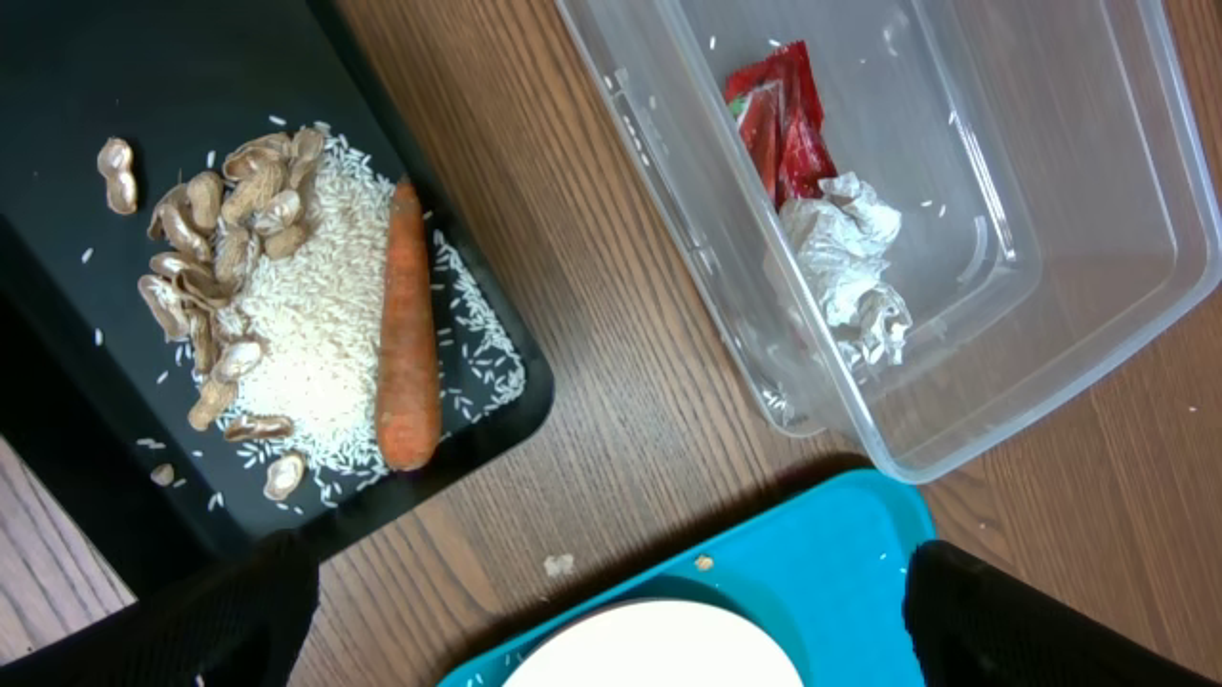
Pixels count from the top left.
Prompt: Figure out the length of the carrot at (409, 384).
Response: Probably 4.9 in.

